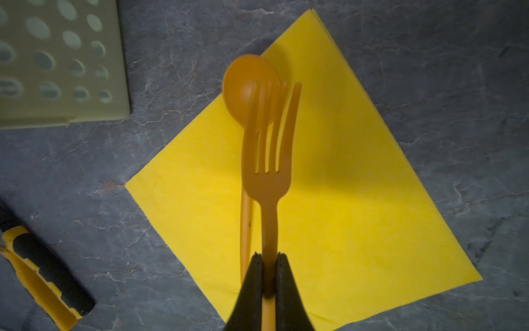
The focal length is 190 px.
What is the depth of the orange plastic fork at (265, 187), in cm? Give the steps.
Physical size ≈ 2.1 cm
Edges: (242, 185), (287, 190)
Size in the image = √((287 - 242)² + (190 - 185)²) = 45 px
Distance from the camera = focal length · physical size / size in the image = 190 · 2.1 / 45 = 8.9 cm
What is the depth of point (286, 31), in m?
0.121
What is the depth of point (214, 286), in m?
0.175
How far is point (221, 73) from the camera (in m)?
0.137
